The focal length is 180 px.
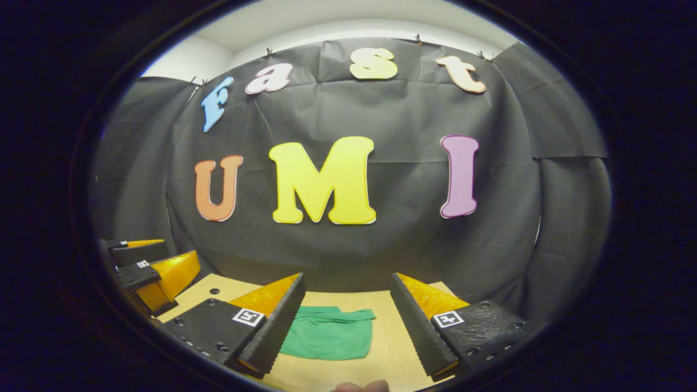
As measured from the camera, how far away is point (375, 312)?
495mm

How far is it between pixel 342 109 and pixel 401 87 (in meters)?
0.26

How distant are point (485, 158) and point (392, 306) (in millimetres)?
717

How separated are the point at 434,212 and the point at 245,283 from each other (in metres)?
0.85

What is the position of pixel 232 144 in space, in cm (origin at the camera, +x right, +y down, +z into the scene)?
(-47.8, -25.9, 55.6)

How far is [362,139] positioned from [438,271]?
0.65m

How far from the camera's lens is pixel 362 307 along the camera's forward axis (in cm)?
52.6

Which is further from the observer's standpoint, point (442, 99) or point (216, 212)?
point (216, 212)

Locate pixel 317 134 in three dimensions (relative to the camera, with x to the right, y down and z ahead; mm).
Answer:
(-106, -253, 539)

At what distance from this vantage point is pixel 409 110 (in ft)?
1.69

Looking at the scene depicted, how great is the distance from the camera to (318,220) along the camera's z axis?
55.3 centimetres

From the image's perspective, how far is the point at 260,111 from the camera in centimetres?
54.9

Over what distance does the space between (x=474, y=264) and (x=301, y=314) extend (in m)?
0.70

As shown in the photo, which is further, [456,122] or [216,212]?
[216,212]

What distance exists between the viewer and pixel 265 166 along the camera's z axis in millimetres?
557

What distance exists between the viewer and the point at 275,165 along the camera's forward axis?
554 mm

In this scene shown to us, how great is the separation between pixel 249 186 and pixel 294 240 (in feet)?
0.92

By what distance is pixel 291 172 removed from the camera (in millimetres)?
550

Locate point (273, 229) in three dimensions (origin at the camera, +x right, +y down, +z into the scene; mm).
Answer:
(-269, 116, 564)

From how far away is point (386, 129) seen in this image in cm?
52.2
